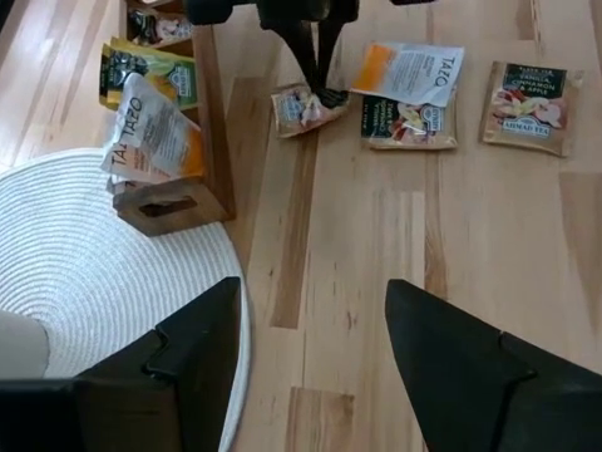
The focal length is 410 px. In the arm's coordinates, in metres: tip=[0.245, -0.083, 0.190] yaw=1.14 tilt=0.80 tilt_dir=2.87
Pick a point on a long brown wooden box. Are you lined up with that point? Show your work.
Long brown wooden box: at (207, 113)
Where the gripper would land, going straight down: (343, 373)
Error right in the image ≈ -0.096 m
Error up in the image ≈ 0.194 m
Image right, in the arm's axes = (cos(yaw), sin(yaw)) = (cos(1.14), sin(1.14)) = (0.418, 0.909)
Image up, in the arm's axes = (-sin(yaw), cos(yaw)) = (-0.909, 0.418)
Move = error right × image right + error up × image up = -0.096 × (0.418, 0.909) + 0.194 × (-0.909, 0.418) = (-0.216, -0.006) m
Target = tip + move = (0.245, -0.083) + (-0.216, -0.006) = (0.029, -0.089) m
Distance to move = √((-0.216)² + (-0.006)²) = 0.216 m
Lined up (within 0.02 m)? 0.216 ≥ 0.02, so no
